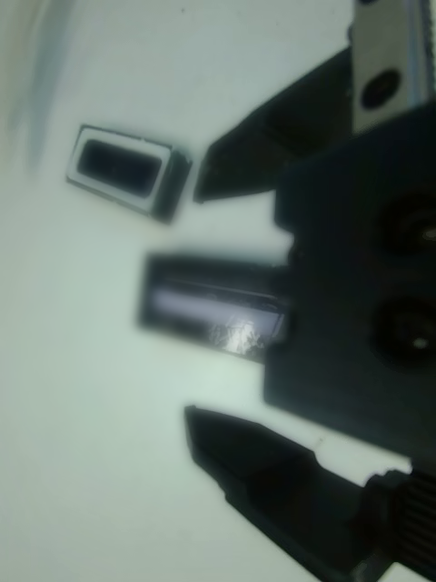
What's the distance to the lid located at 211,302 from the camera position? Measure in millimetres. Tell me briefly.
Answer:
Looks like 171 millimeters.
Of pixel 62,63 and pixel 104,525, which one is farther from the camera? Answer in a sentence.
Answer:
My answer is pixel 62,63.
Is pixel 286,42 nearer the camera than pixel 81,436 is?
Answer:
Yes.
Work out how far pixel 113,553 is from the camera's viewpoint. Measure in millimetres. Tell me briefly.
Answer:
Maybe 229 millimeters.
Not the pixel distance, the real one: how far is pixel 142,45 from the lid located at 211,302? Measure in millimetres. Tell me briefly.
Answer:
Around 239 millimeters, point to point.
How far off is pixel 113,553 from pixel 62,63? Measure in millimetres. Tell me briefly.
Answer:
roughly 482 millimeters
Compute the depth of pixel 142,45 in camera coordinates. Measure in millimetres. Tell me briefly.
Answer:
Approximately 227 millimeters.
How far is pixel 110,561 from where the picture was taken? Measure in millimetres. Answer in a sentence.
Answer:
I'd estimate 231 millimeters.
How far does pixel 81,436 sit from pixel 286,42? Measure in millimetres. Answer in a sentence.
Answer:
I'd say 345 millimeters.
